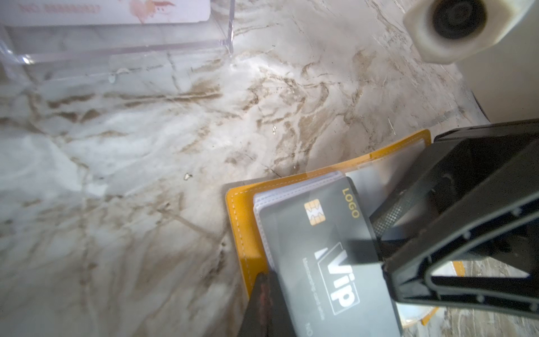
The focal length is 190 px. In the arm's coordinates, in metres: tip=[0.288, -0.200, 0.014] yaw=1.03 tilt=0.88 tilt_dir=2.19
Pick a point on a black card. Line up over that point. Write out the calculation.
Black card: at (315, 263)
Where the gripper would land: (258, 284)
Offset right in the picture ≈ 0.020 m
Offset up in the picture ≈ 0.011 m
Picture right, in the arm's axes = (cos(yaw), sin(yaw)) = (cos(1.03), sin(1.03)) = (0.515, 0.857)
Picture up, in the arm's axes = (-sin(yaw), cos(yaw)) = (-0.857, 0.515)
Move = offset right · picture right + offset up · picture up = 0.020 · (0.515, 0.857) + 0.011 · (-0.857, 0.515) = (0.001, 0.023) m
Goal = tip + move = (0.288, -0.200) + (0.001, 0.023) = (0.289, -0.177) m
Distance to move = √(0.001² + 0.023²) = 0.023 m
Lined up to begin with (within 0.02 m)? 0.023 ≥ 0.02, so no
